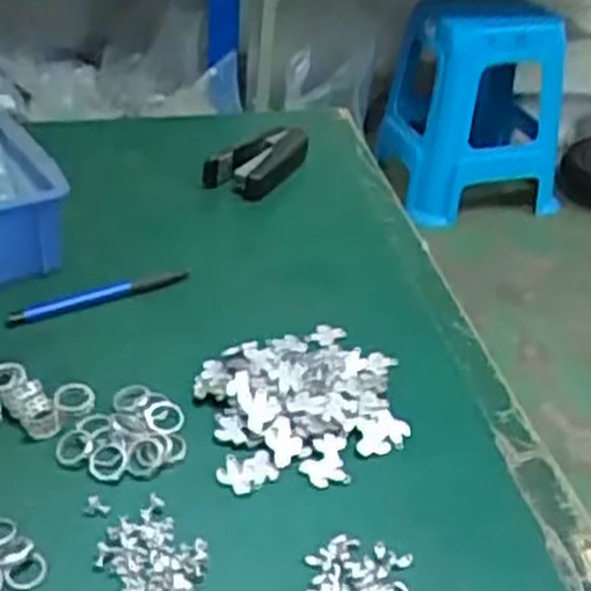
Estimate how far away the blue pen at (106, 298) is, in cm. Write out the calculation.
Opposite edges: (5, 320), (189, 273)
Physical size across the line of sight ≈ 14.3 cm
Apparent size = √((189 - 5)² + (320 - 273)²) = 190 px
Focal length ≈ 900 px
Distance = focal length · physical size / apparent size = 900 · 14.3 / 190 = 67.7 cm
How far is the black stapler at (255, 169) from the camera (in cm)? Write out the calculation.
Opposite edges: (203, 187), (308, 141)
Physical size across the line of sight ≈ 11.1 cm
Apparent size = √((308 - 203)² + (187 - 141)²) = 115 px
Distance = focal length · physical size / apparent size = 900 · 11.1 / 115 = 86.9 cm
